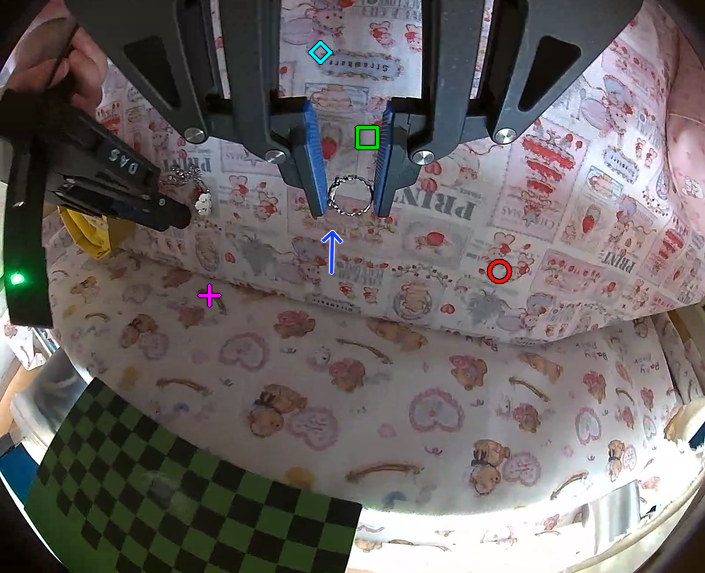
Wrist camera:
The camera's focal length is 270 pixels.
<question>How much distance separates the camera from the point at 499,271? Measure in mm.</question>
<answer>160 mm</answer>
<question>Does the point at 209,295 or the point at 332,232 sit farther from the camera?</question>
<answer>the point at 209,295</answer>
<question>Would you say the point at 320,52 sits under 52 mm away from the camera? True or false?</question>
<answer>false</answer>
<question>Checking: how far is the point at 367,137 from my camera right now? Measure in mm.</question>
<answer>130 mm</answer>
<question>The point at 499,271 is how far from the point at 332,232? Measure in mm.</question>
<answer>112 mm</answer>
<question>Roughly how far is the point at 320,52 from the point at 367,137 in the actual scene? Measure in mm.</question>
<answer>57 mm</answer>
